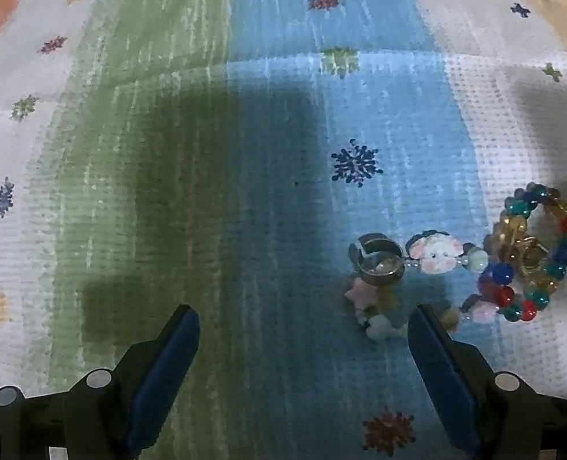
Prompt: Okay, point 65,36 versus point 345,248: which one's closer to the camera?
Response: Measured from the camera, the closer of point 65,36 and point 345,248 is point 345,248.

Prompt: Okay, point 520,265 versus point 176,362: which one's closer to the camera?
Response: Measured from the camera, the closer of point 520,265 and point 176,362 is point 176,362.

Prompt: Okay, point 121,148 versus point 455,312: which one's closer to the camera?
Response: Measured from the camera, the closer of point 121,148 and point 455,312 is point 455,312.

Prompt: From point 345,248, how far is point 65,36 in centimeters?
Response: The real-world distance between point 345,248 and point 65,36 is approximately 22.8 cm.

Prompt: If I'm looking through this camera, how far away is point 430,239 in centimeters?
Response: Measured from the camera, point 430,239 is 13.8 cm away.

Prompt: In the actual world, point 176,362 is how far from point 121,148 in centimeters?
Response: Straight-line distance, point 176,362 to point 121,148: 10.8 cm.

